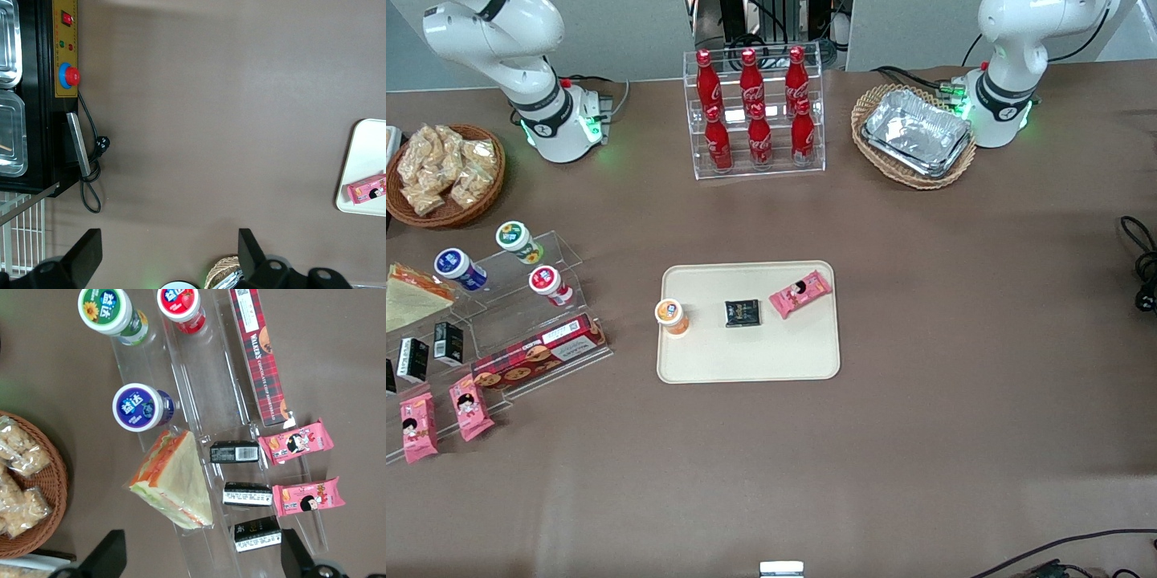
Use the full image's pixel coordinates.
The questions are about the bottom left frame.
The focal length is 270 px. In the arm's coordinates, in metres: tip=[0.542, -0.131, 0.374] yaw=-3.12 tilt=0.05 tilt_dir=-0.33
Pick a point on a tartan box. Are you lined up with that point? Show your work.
Tartan box: at (259, 351)
Where the gripper would land: (224, 458)
Error right in the picture ~ 0.055 m
Error up in the picture ~ 0.160 m
Picture right, in the arm's axes = (cos(yaw), sin(yaw)) = (cos(-3.12), sin(-3.12)) = (-1.000, -0.022)
Picture up, in the arm's axes = (-sin(yaw), cos(yaw)) = (0.022, -1.000)
Move = error right * picture right + error up * picture up = 0.055 * (-1.000, -0.022) + 0.160 * (0.022, -1.000) = (-0.051, -0.161) m
Goal = tip + move = (0.542, -0.131) + (-0.051, -0.161) = (0.491, -0.292) m
Length of the move = sqrt((-0.051)**2 + (-0.161)**2) = 0.169 m
Lined up (within 0.02 m)? 0.169 >= 0.02, so no
